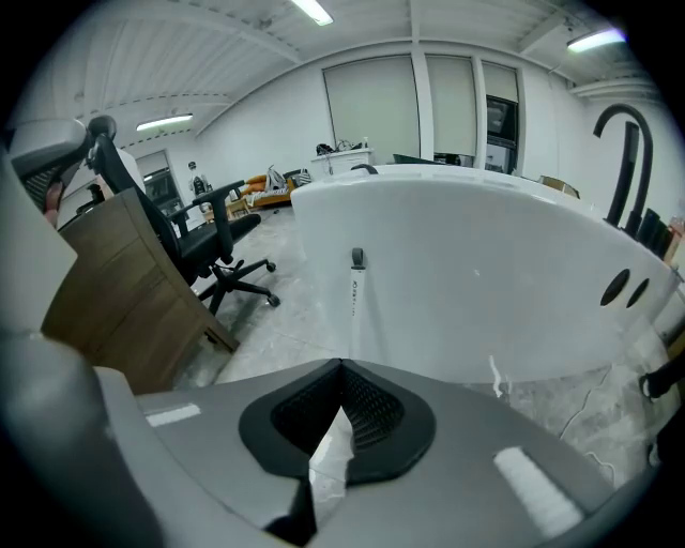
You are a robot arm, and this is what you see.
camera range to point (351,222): 19.6 cm
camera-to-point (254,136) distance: 253.1 cm
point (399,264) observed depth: 21.2 cm
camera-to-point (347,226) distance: 20.5 cm
